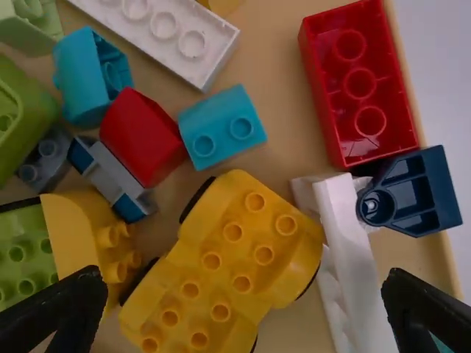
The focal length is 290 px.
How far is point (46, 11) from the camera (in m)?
0.14
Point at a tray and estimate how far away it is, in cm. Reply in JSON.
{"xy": [283, 125], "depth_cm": 14.3}
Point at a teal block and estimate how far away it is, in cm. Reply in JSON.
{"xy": [222, 127], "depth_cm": 11.7}
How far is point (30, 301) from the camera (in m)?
0.07
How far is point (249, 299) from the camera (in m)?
0.13
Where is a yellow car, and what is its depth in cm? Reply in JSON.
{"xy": [229, 257], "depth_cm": 12.6}
